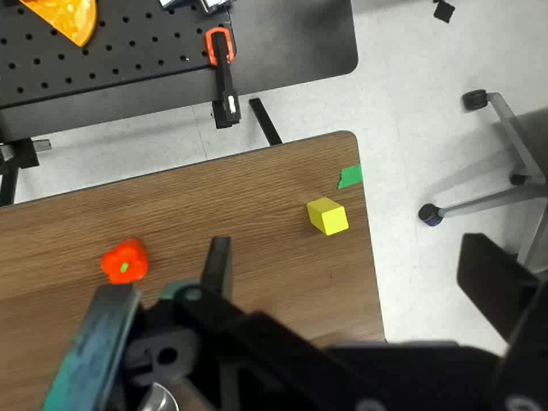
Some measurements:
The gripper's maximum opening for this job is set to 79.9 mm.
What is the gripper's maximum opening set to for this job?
79.9 mm
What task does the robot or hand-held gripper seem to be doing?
It seems to be getting ready to pick up or move one of the small objects on the wooden table.
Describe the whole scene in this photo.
A dark gripper reaches over a wooden tabletop that holds a small red-orange object with a green spot, a yellow block and a piece of green tape. Beside it is a black surface with a perforated panel and an orange-and-black clamp. The floor is pale, and the wheeled base of a chair is visible on the right.
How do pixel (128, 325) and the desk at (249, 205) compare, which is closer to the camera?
pixel (128, 325)
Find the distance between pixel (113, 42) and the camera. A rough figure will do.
Roughly 465 millimetres.
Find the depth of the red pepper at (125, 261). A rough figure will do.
444 millimetres from the camera.
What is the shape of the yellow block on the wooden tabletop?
Cube
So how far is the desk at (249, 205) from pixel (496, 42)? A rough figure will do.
roughly 1242 millimetres
